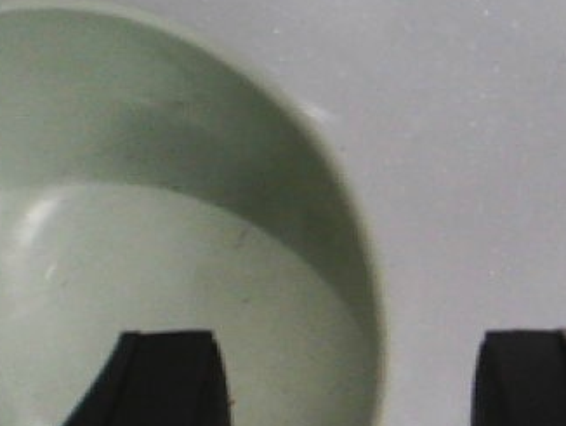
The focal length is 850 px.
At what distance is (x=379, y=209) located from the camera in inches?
8.40

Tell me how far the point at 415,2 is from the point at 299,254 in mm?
70

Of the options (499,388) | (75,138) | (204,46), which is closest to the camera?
(499,388)

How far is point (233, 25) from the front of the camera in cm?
22.0

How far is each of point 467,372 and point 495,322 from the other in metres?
0.014

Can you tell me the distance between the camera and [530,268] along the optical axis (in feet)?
0.681

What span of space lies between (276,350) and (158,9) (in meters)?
0.093

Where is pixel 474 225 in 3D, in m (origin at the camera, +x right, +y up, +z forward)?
(0.047, -0.003, 0.210)

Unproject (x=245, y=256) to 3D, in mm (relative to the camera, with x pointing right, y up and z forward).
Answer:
(-9, -10, 209)

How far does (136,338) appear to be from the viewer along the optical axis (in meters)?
0.108

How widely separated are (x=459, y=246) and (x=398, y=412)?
0.044 m

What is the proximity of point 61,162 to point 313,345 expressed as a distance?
0.243 feet

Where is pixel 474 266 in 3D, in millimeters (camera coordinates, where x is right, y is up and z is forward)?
(47, -13, 210)

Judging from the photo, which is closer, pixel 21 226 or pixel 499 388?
pixel 499 388

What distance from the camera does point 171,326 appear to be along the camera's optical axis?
21.5cm

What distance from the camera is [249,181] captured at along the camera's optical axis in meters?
0.202

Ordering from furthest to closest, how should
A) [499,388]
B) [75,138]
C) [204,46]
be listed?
[75,138] > [204,46] > [499,388]

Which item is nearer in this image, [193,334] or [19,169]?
[193,334]

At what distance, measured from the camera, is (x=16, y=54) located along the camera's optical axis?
172mm

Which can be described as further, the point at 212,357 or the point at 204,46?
the point at 204,46

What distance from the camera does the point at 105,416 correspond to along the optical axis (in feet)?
0.306

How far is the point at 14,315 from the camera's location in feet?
0.716
